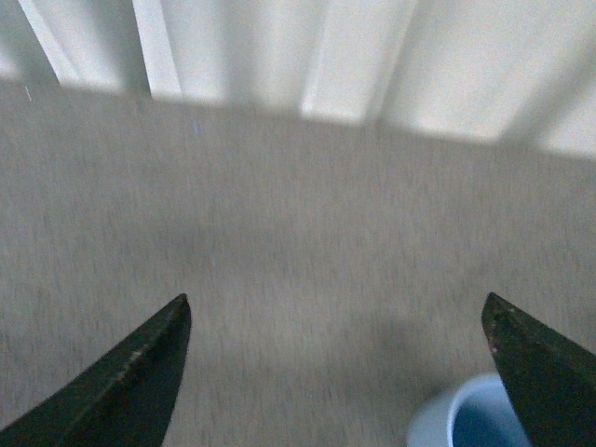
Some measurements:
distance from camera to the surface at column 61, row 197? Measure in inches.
15.2 in
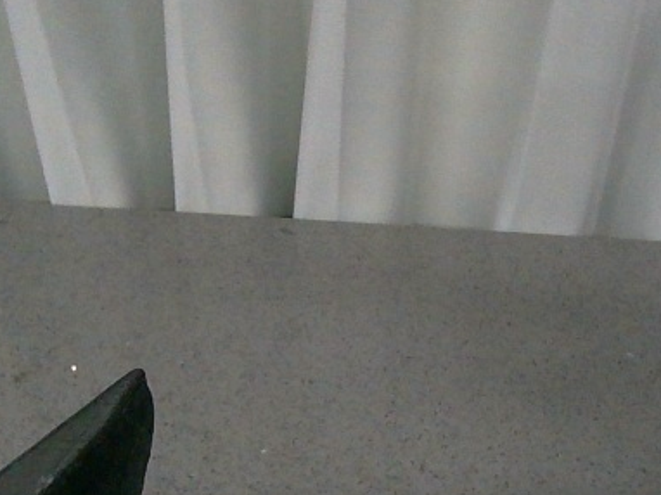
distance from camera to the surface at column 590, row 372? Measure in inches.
20.2 in
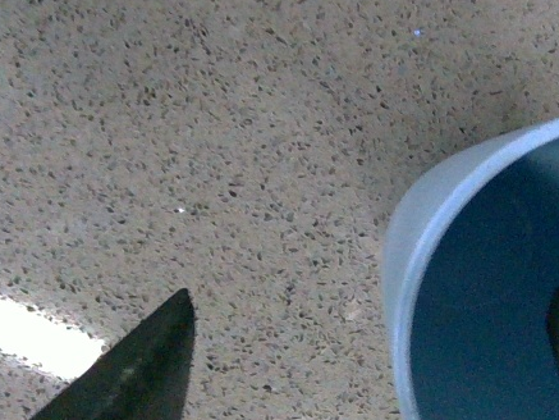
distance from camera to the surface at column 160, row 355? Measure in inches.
3.3 in
